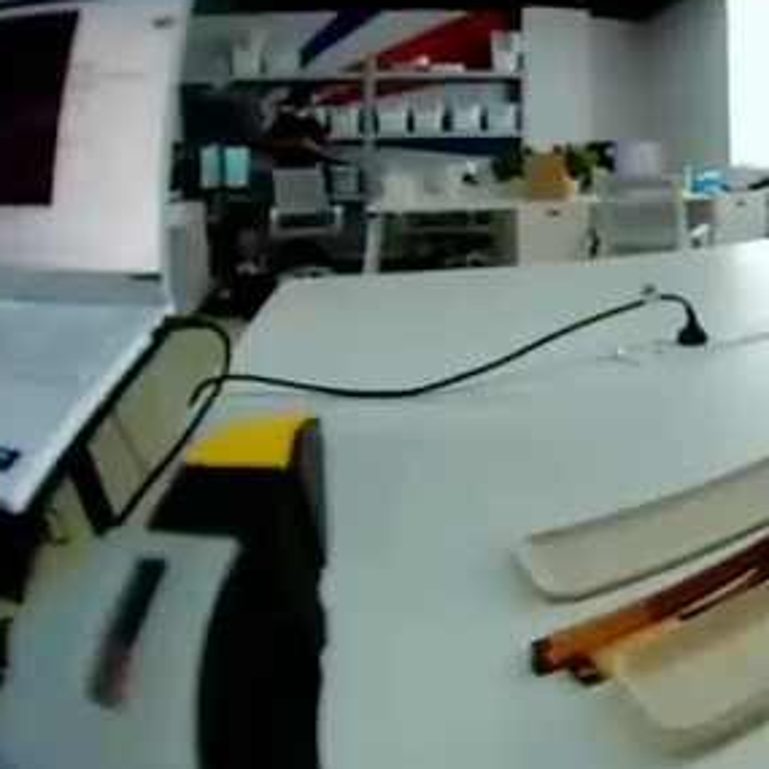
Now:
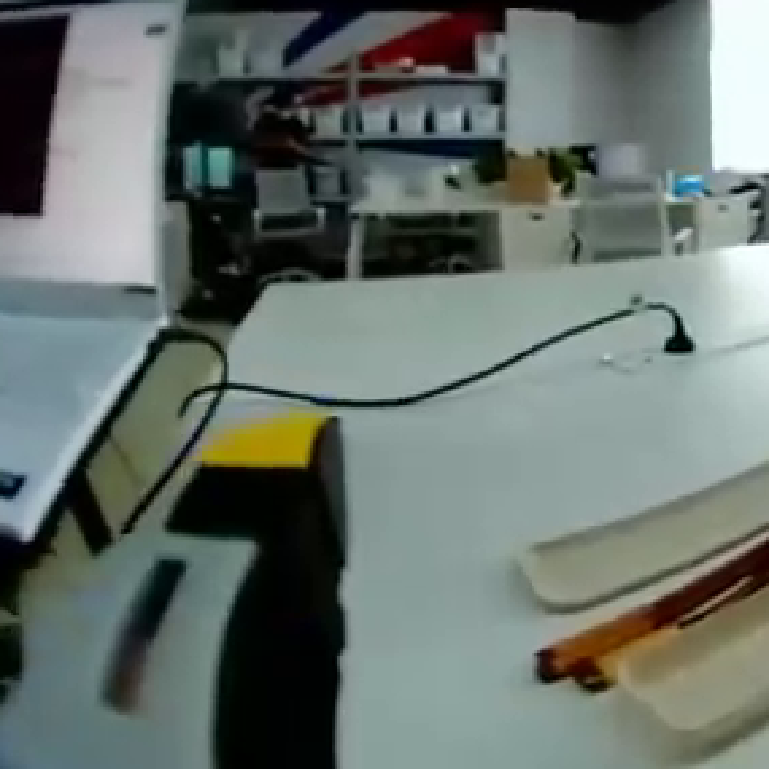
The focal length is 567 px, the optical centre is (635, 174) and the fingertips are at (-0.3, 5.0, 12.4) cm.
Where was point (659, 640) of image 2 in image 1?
[658, 633]
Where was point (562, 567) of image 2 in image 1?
[561, 558]
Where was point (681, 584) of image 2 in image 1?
[684, 575]
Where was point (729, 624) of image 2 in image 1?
[732, 617]
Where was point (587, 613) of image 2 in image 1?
[586, 603]
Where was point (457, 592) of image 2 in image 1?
[455, 581]
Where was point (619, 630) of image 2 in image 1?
[618, 621]
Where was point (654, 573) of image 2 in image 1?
[656, 564]
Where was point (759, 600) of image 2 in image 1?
[763, 593]
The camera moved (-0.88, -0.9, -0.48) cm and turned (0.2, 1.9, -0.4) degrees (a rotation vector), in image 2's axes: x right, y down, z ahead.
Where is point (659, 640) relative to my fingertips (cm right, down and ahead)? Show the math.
Match in image 1: (658, 633)
Lens distortion: too large to triangulate
Depth by eye ~ 19.2 cm
Right of the camera ~ 1.1 cm
Down from the camera ~ 21.2 cm
Offset = (right, down, depth) - fingertips = (1.1, 21.2, 19.2) - (-0.3, 5.0, 12.4) = (1.4, 16.2, 6.8) cm
Would closing now pinch that exact spot? no
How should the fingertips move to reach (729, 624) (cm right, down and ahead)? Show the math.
Match in image 1: (732, 617)
Lens distortion: too large to triangulate
Depth by eye ~ 19.7 cm
Right of the camera ~ 4.4 cm
Down from the camera ~ 20.8 cm
Offset = (right, down, depth) - fingertips = (4.4, 20.8, 19.7) - (-0.3, 5.0, 12.4) = (4.7, 15.8, 7.3) cm
Would closing now pinch that exact spot? no
